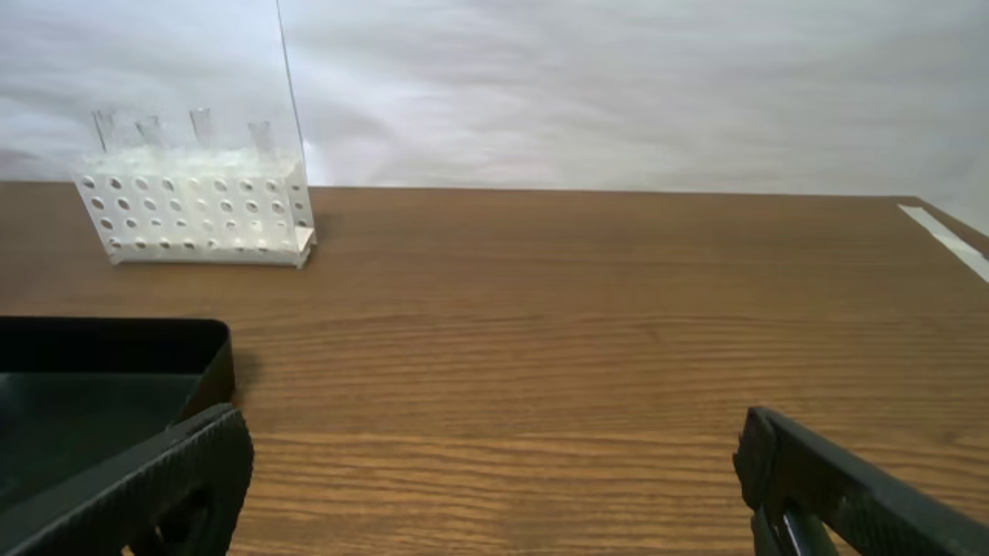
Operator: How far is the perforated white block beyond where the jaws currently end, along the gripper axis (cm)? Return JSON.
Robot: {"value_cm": 31.6}
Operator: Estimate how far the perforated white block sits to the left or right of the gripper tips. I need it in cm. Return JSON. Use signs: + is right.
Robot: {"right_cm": -26.5}
